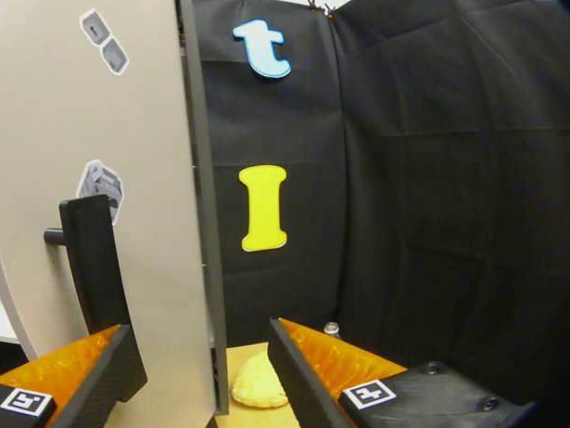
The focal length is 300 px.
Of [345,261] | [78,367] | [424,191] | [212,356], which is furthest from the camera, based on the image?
[345,261]

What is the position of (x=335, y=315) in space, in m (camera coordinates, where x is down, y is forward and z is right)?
(0.510, 1.277, 0.258)

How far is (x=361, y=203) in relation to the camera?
113.1cm

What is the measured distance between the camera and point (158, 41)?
0.810ft

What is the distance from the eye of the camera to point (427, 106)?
2.606ft

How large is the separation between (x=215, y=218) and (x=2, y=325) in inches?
17.91

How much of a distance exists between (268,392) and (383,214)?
753mm

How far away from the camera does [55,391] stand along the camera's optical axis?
0.202 ft

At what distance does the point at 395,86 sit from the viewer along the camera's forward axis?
885mm

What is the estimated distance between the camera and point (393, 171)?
980 millimetres

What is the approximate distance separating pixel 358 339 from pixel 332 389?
1.261 m

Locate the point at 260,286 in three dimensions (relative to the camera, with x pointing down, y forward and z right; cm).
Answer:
(30.6, 108.6, -7.9)

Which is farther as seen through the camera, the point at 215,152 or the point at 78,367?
the point at 215,152

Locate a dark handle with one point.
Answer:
(92, 258)

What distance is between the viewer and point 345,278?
1.224m

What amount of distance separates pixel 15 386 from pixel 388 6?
1233 millimetres

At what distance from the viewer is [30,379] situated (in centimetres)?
6.2

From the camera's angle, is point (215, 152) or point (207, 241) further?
point (215, 152)
